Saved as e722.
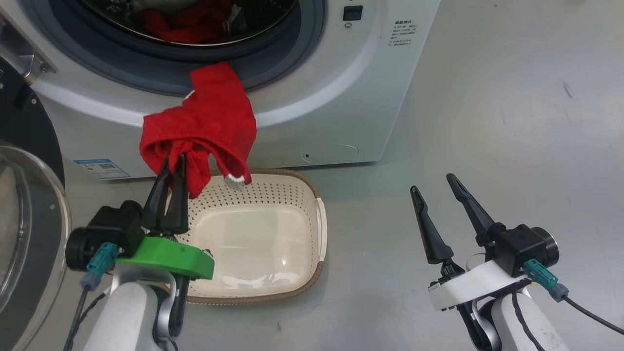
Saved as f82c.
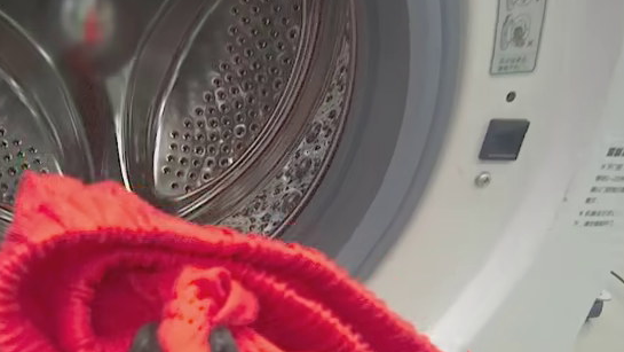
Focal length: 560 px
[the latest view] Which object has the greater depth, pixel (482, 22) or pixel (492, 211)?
Pixel (492, 211)

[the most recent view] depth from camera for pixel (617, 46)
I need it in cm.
27.8 centimetres

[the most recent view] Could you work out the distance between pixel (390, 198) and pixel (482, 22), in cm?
8.5 centimetres

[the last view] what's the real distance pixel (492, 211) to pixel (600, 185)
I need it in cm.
4.9 centimetres

